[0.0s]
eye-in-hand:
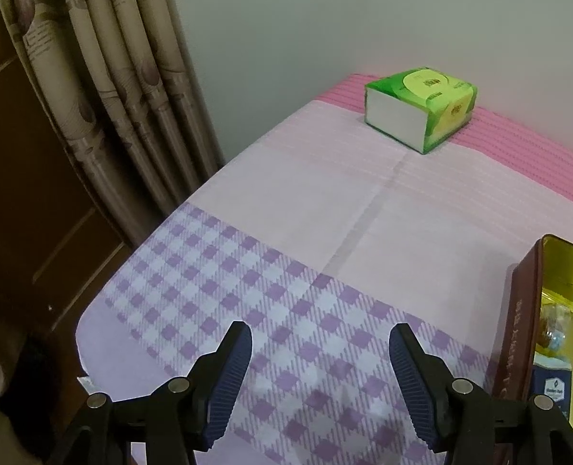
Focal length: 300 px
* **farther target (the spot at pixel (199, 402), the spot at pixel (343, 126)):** The spot at pixel (343, 126)
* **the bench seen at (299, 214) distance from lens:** 271mm
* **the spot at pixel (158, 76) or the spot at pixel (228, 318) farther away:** The spot at pixel (158, 76)
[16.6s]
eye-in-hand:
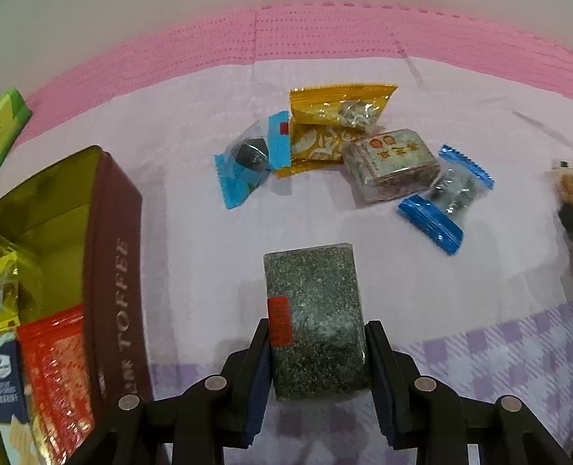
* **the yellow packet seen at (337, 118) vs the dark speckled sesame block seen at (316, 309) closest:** The dark speckled sesame block
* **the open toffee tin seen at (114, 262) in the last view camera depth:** 131mm
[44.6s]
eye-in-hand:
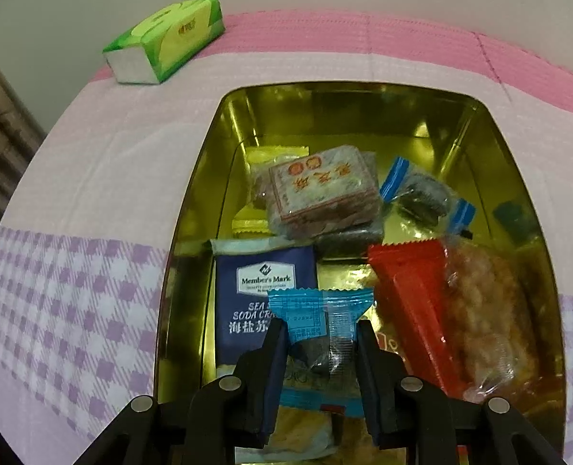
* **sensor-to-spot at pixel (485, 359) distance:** 91mm
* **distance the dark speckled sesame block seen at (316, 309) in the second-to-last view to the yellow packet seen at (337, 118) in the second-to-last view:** 102mm
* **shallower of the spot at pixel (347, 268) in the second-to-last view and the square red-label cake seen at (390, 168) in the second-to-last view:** The spot at pixel (347, 268) in the second-to-last view
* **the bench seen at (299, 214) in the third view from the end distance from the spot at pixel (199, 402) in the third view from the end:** 214mm
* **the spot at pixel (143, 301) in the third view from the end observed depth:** 238mm
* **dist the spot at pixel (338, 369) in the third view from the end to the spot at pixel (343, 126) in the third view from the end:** 291mm
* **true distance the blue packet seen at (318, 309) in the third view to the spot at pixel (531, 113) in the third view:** 302mm
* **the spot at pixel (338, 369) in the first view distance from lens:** 178mm
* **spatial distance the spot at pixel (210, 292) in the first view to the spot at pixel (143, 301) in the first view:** 68mm
